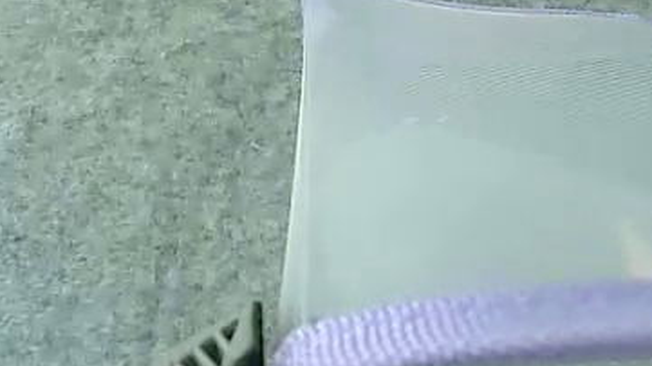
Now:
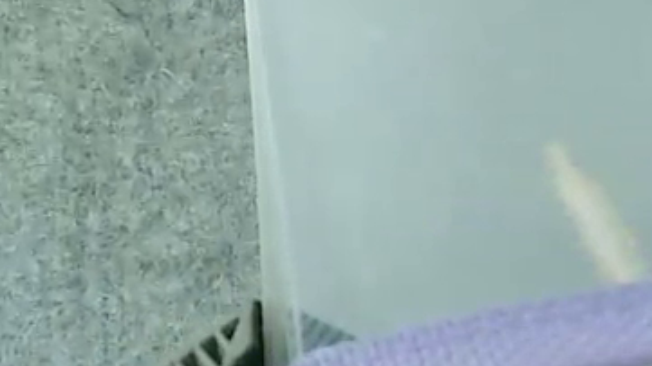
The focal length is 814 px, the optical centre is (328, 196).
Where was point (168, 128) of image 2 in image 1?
[252, 197]
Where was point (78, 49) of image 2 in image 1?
[178, 127]
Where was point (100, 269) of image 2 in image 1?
[171, 324]
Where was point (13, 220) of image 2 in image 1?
[96, 274]
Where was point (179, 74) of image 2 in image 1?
[268, 149]
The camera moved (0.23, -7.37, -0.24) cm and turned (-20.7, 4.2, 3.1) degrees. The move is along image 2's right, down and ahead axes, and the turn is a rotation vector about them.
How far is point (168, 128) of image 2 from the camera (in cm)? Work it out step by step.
In image 1: (252, 197)
Lens distortion: small
Without the rotation = (252, 197) rotated by (20.7, -4.2, -3.1) degrees = (175, -106)
Disparity in y = -106 − 128 = -234 px
Pixels from centre = -106 − 196 = -302 px
Depth = (focal length × move down − pixels from centre × move ahead) / disparity = (814 × (-7.37) − (-302) × (-0.24)) / (-234) = (-5999.18 − 72.48) / (-234) = -6071.66 / (-234) = 25.9 cm
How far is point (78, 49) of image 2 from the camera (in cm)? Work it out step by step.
In image 1: (178, 127)
Lens distortion: small
Without the rotation = (178, 127) rotated by (20.7, -4.2, -3.1) degrees = (83, -186)
Disparity in y = -186 − 49 = -235 px
Pixels from centre = -186 − 196 = -382 px
Depth = (focal length × move down − pixels from centre × move ahead) / disparity = (814 × (-7.37) − (-382) × (-0.24)) / (-235) = (-5999.18 − 91.68) / (-235) = -6090.86 / (-235) = 25.9 cm
